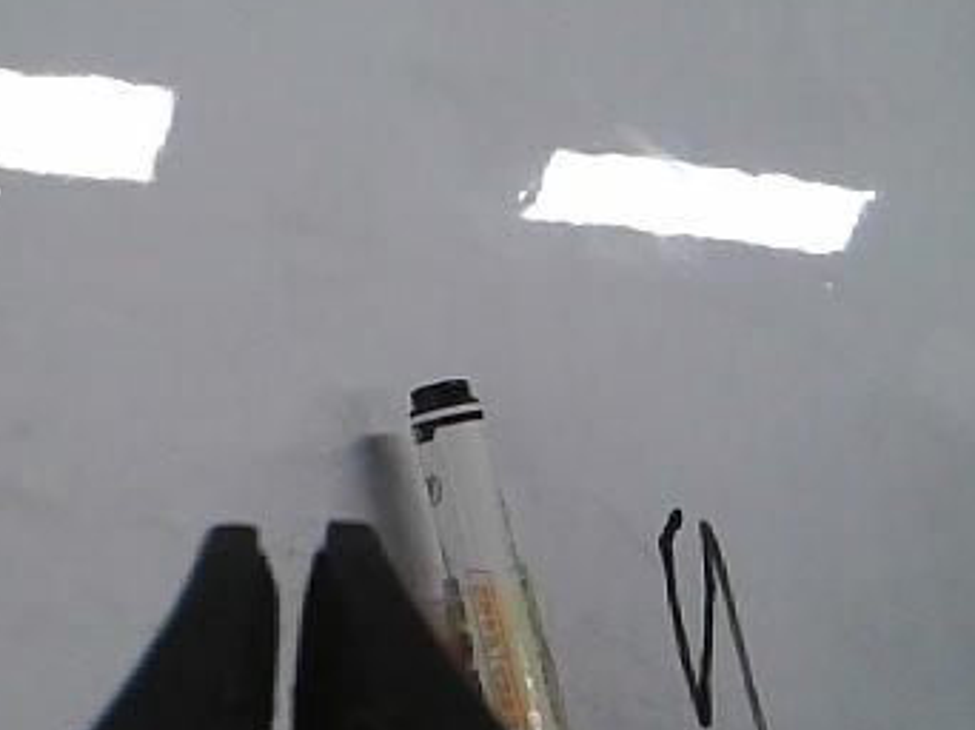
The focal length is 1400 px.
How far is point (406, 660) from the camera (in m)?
0.090
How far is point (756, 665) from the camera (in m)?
0.372
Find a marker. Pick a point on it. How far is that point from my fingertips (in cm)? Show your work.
Where the fingertips would meet: pixel (293, 625), depth ~ 11.6 cm
Marker: pixel (497, 631), depth ~ 30.7 cm
Forward = object depth - fingertip depth = 30.7 - 11.6 = 19.1 cm
Right of the fingertips ~ 4.4 cm
Down from the fingertips ~ 5.5 cm
Distance = sqrt(forward**2 + right**2 + down**2) = sqrt(19.1**2 + 4.4**2 + 5.5**2) = 20.4 cm
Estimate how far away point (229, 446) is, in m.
0.315
